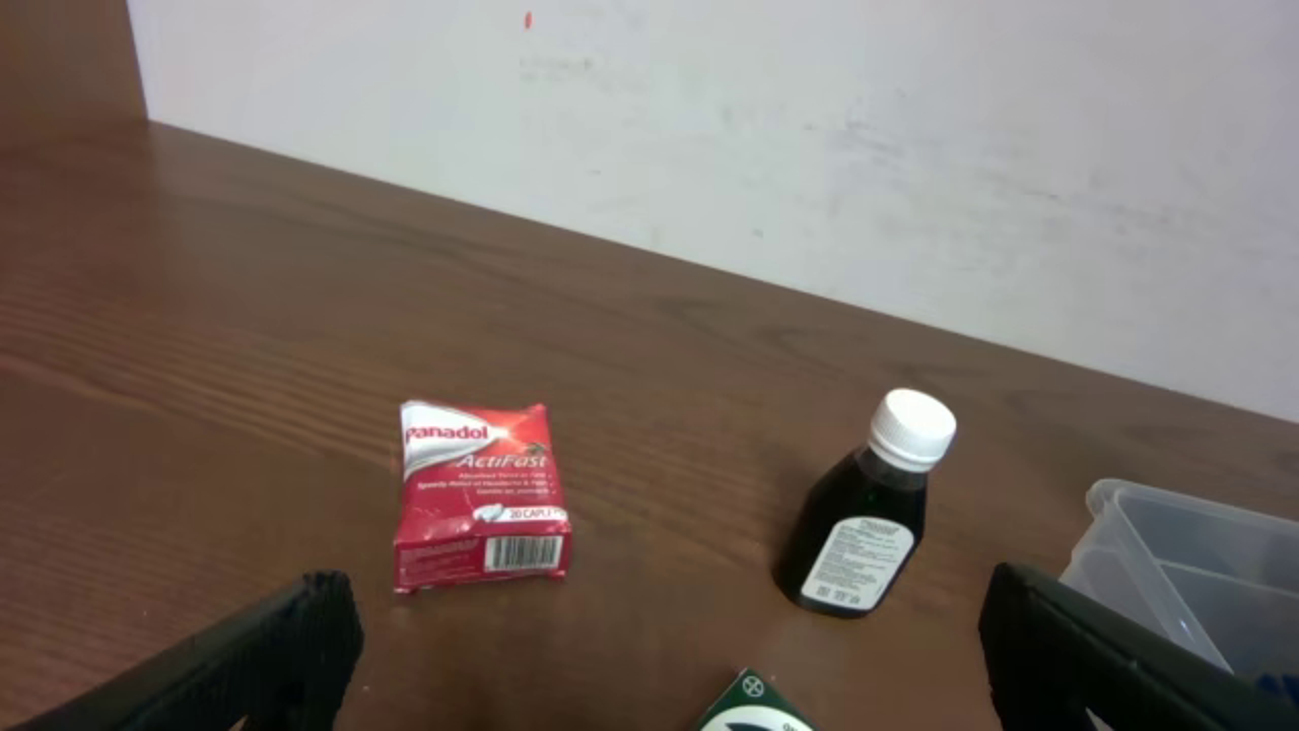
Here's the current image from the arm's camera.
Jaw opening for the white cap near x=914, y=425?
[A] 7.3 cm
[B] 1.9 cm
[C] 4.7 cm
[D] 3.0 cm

[D]

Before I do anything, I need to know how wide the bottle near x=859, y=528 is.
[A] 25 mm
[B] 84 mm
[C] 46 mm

[C]

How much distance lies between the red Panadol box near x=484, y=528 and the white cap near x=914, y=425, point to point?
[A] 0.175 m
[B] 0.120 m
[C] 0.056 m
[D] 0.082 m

[A]

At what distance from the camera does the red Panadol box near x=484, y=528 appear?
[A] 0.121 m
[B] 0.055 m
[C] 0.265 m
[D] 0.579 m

[C]

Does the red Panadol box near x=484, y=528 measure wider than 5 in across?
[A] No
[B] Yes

[A]

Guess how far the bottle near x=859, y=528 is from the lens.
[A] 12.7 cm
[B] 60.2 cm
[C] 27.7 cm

[C]

